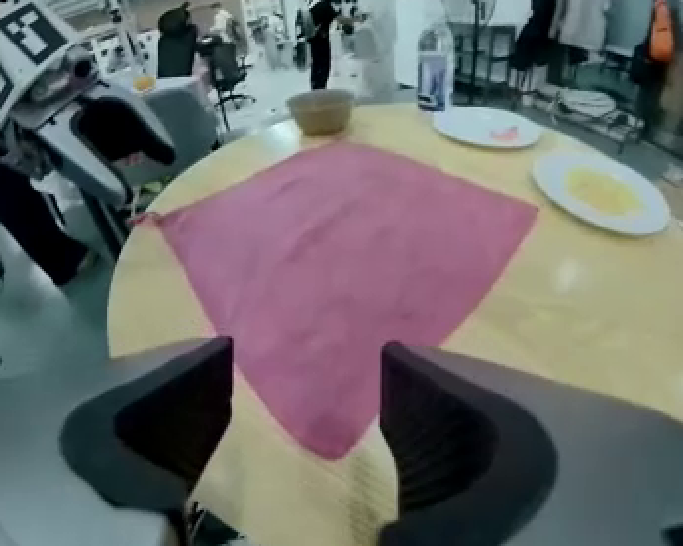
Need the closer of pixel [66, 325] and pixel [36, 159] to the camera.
Pixel [36, 159]
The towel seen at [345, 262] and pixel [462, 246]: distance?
96 mm
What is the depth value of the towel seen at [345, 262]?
236 mm
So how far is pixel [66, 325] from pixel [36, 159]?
1362 mm
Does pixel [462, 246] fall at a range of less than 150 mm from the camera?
No
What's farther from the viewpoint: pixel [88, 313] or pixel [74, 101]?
Pixel [88, 313]
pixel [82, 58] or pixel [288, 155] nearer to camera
Pixel [82, 58]
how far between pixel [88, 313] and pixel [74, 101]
1358 mm
